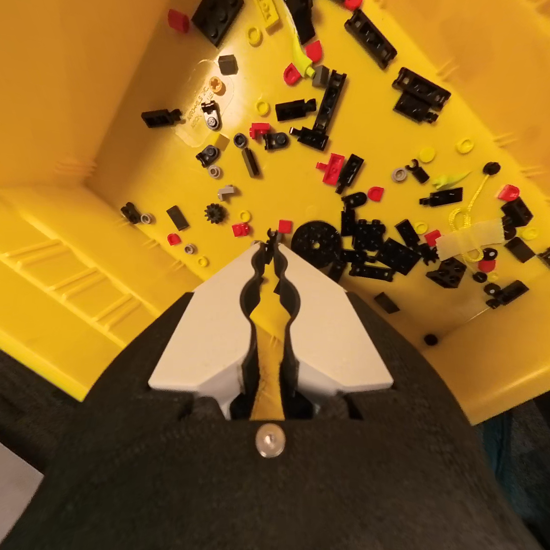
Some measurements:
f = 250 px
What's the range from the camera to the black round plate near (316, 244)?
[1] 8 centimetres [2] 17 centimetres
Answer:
[2] 17 centimetres
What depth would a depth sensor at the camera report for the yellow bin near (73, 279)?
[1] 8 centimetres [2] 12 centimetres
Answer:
[2] 12 centimetres
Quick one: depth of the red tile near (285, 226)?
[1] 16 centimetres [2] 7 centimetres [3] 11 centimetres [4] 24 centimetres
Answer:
[1] 16 centimetres
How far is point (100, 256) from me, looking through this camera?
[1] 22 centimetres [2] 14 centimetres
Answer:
[2] 14 centimetres
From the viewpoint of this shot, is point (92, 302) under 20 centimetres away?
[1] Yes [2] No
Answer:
[1] Yes
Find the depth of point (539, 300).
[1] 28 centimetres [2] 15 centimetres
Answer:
[2] 15 centimetres
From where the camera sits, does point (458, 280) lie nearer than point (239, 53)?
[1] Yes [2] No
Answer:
[2] No
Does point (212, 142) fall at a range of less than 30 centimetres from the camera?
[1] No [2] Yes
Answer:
[2] Yes
